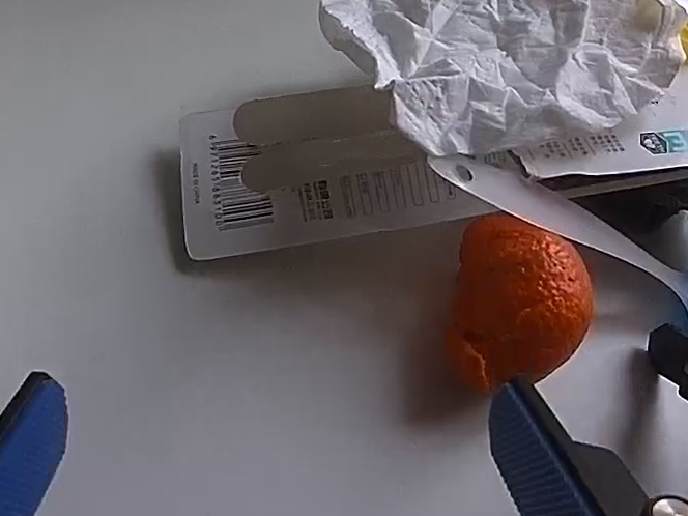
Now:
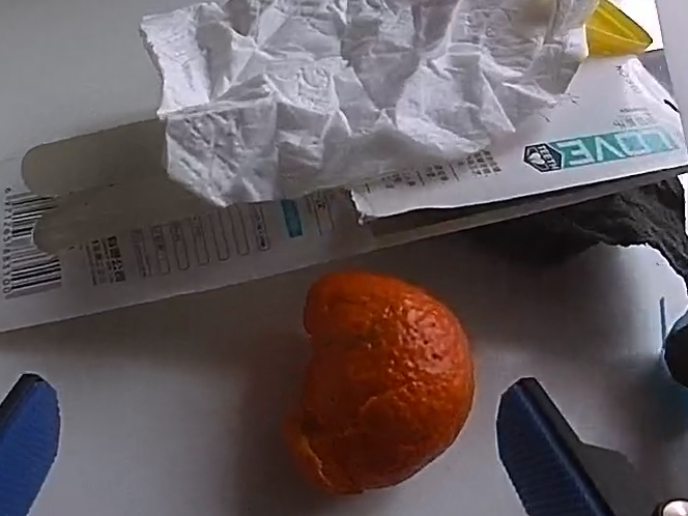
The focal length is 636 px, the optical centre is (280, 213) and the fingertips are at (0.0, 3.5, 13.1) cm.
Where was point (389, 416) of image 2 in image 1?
[538, 323]
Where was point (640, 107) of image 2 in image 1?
out of view
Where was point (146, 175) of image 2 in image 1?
[362, 130]
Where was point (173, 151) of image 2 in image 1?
[400, 107]
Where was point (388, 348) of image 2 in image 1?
[538, 271]
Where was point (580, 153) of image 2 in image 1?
[680, 142]
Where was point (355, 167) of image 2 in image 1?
[528, 132]
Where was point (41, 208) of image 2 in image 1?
[247, 154]
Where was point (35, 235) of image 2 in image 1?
[244, 177]
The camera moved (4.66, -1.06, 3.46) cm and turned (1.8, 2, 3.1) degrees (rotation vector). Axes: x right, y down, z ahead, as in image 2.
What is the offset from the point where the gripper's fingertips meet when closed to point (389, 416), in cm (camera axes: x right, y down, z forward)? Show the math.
Match in image 1: (538, 323)
Lens distortion: too large to triangulate
Depth by eye ≈ 12.2 cm
Right of the camera ≈ 2.2 cm
Down from the camera ≈ 4.1 cm
Offset = (right, down, depth) − fingertips = (2.2, 4.1, 12.2) − (0.0, 3.5, 13.1) = (2.2, 0.6, -0.9) cm
Between the fingers? maybe
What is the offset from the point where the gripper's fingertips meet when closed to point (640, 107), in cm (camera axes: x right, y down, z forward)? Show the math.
Match in image 1: out of view, so can't triangulate
Depth by eye ≈ 16.3 cm
Right of the camera ≈ 10.6 cm
Down from the camera ≈ -3.1 cm
Offset = (right, down, depth) − fingertips = (10.6, -3.1, 16.3) − (0.0, 3.5, 13.1) = (10.6, -6.6, 3.2) cm
Between the fingers? no
